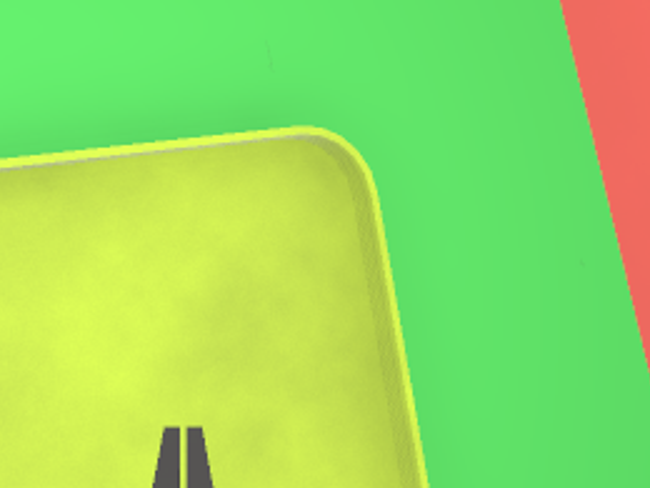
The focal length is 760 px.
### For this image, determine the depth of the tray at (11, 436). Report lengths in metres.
0.239 metres

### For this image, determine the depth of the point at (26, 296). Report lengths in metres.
0.241 metres

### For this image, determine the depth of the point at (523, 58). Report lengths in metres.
0.357 metres

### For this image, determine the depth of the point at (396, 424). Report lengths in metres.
0.308 metres

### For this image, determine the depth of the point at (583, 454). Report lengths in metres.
0.364 metres

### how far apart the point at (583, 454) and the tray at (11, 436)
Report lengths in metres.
0.241 metres

